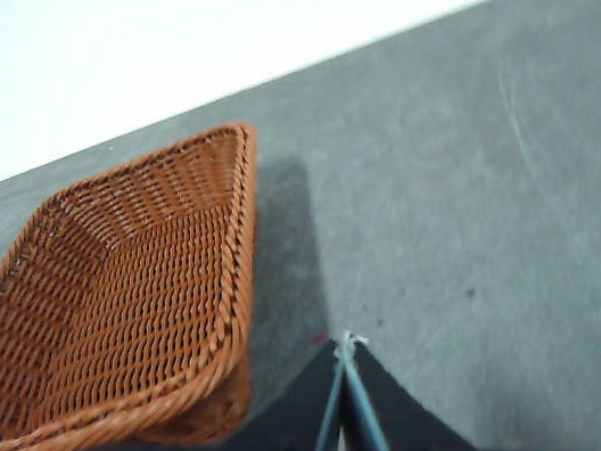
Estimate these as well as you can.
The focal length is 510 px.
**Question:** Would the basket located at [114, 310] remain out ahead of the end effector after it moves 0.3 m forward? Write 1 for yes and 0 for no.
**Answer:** 0

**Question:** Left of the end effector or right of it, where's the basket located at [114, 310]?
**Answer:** Left.

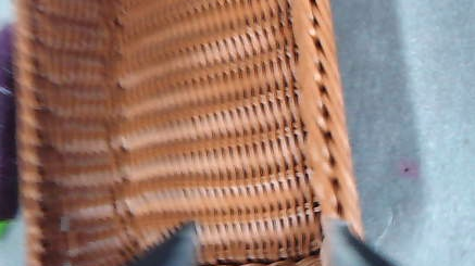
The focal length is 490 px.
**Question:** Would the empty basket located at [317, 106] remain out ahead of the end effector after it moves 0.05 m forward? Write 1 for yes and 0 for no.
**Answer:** 1

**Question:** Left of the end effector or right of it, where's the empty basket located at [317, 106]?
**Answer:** Right.

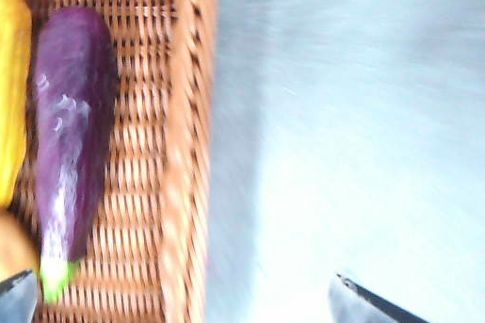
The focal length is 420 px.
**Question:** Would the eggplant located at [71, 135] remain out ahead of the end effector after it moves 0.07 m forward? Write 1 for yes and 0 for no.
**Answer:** 1

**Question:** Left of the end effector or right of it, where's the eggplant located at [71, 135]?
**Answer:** Left.

